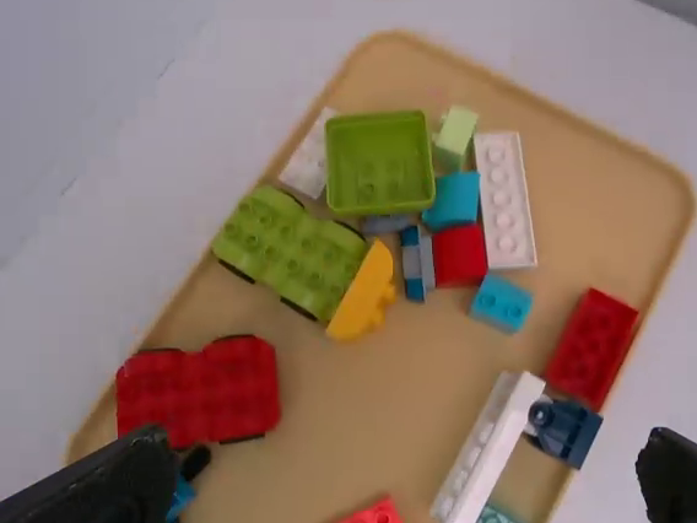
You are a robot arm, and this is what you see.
If the glossy red block at x=595, y=339 were nudged toward the picture's centre line, which way would it travel, left or right?

left

Suppose a robot must pull the glossy red block at x=595, y=339, not push it, so it lines up with the image centre. Which side of the glossy red block at x=595, y=339 should the gripper hold, left or right?

left

Scanning upward from the bottom edge of the image, which of the green block at x=381, y=170 or the yellow curved block at x=372, y=290 do you hit first?

the yellow curved block

